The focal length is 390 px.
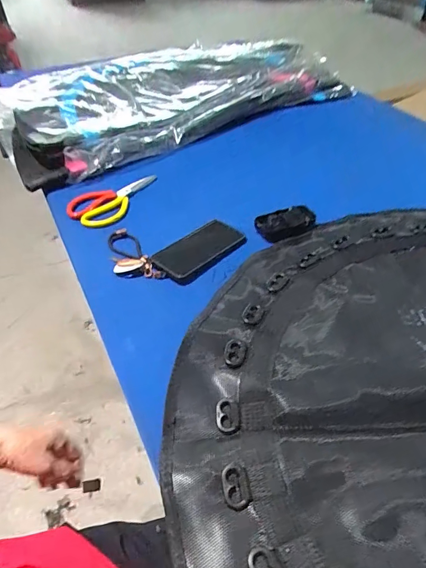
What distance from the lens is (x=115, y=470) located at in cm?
111.4

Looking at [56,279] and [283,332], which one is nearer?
[283,332]

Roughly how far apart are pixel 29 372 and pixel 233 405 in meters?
1.227

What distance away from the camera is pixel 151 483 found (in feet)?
3.532

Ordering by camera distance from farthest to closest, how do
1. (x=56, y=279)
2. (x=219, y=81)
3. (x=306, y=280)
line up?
(x=56, y=279) → (x=219, y=81) → (x=306, y=280)

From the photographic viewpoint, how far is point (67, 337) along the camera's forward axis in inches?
60.44

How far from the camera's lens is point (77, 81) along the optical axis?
116.3 cm

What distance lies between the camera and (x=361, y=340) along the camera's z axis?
0.520 m

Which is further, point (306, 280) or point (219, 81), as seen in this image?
point (219, 81)

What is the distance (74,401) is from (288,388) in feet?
3.446

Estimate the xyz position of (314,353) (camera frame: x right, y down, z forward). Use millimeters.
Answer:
(131, 91, 500)

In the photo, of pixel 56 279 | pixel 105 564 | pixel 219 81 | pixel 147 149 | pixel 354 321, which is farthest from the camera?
pixel 56 279

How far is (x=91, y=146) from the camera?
86.3 cm

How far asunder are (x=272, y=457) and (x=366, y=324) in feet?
0.796

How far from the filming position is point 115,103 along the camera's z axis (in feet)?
3.549

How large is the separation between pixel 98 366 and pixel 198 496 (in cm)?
107.5

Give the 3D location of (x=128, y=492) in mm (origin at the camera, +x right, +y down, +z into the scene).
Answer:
(-240, 593, 1064)

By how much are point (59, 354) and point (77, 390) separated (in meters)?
0.209

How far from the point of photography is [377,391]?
466 millimetres

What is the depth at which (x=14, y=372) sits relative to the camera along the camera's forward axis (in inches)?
55.88

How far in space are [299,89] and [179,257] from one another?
83.1 cm

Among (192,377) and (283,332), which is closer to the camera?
(192,377)

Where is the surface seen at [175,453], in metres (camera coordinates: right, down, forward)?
(-0.041, 0.183, 0.409)
